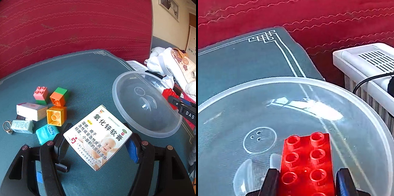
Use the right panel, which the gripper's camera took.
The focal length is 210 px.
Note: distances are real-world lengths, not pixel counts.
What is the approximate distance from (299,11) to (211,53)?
321 millimetres

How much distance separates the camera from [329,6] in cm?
67.7

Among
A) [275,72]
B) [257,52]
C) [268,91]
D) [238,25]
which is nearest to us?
[268,91]

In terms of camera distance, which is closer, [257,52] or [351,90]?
[257,52]

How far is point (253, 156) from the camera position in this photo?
0.666 ft

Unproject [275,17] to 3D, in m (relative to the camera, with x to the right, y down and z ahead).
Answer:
(-0.069, -0.262, 0.644)

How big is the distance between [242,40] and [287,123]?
14.86 inches

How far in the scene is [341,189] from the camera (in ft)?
0.307

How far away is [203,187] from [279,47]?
330 mm

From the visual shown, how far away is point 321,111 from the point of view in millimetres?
225

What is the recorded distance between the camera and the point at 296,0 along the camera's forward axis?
639 mm

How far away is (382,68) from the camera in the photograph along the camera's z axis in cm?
53.5

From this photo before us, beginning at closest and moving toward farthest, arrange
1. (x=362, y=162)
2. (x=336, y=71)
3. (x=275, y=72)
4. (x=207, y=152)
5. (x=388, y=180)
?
1. (x=388, y=180)
2. (x=362, y=162)
3. (x=207, y=152)
4. (x=275, y=72)
5. (x=336, y=71)

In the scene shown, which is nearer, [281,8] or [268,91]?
[268,91]

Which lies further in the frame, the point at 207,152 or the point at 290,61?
the point at 290,61

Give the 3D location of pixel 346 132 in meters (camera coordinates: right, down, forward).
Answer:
(0.050, 0.034, 0.203)

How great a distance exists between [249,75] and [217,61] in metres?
0.136

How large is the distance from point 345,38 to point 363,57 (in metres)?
0.166

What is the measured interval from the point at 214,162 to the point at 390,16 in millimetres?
831

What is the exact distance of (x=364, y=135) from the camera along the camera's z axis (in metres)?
0.181

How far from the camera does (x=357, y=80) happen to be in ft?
1.833

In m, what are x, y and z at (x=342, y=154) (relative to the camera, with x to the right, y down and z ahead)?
(0.045, 0.054, 0.195)

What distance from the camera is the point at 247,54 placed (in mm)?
445
